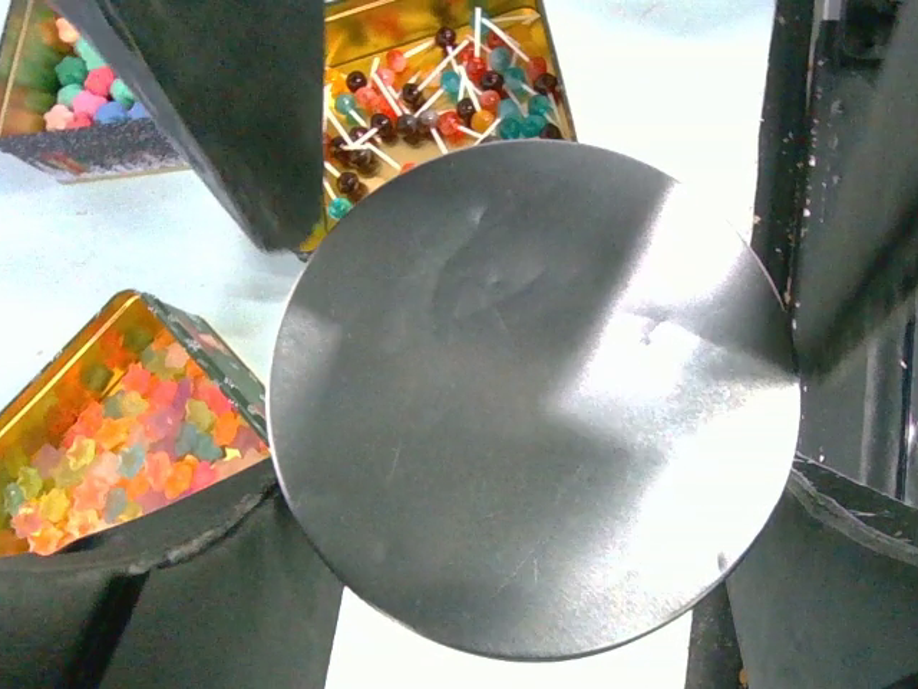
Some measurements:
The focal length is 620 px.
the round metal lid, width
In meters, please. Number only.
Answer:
0.080
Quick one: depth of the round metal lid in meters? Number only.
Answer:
0.094
